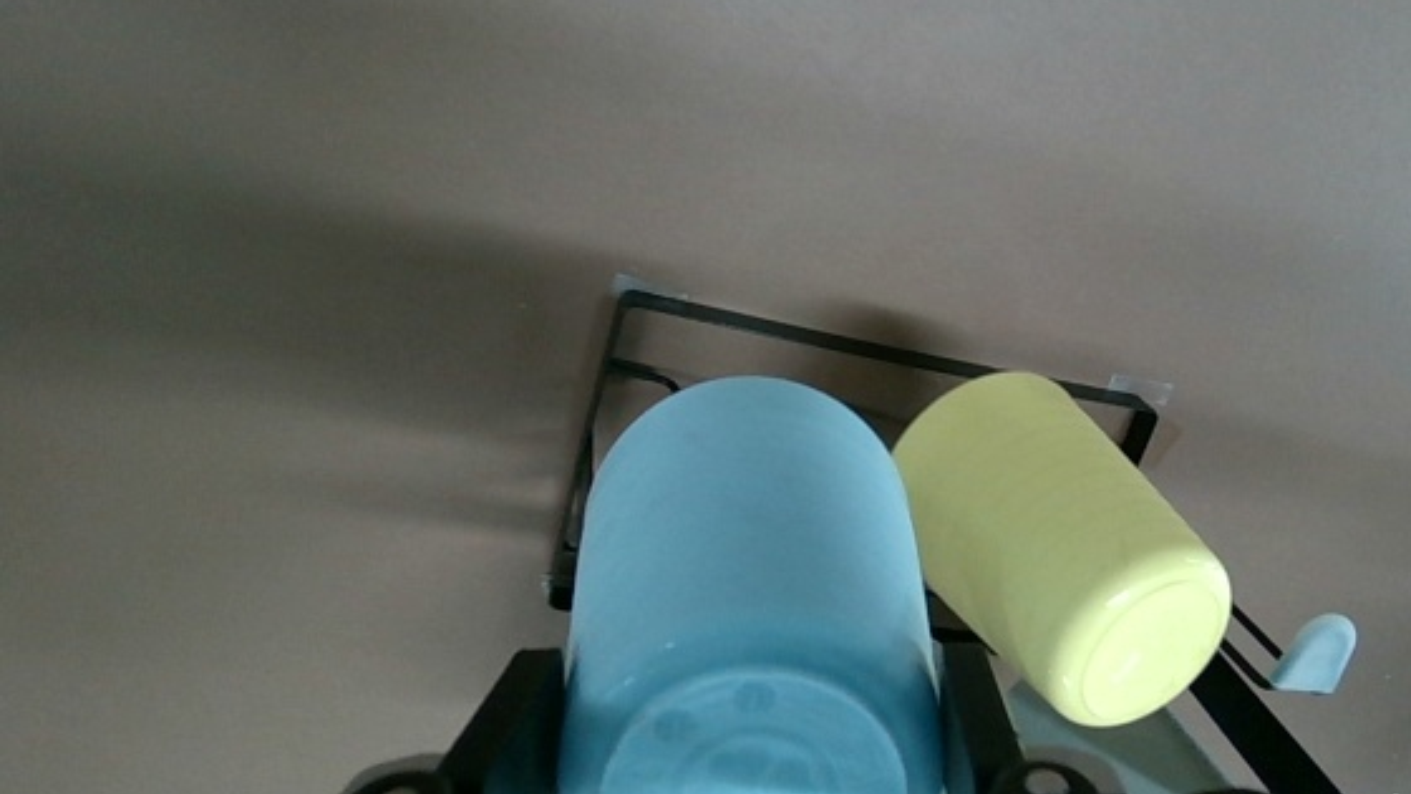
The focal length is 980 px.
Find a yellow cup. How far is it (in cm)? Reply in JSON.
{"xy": [1049, 543], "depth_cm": 26.5}
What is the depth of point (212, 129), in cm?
30.1
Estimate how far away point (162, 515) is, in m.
0.34
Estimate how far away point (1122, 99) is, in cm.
36.9
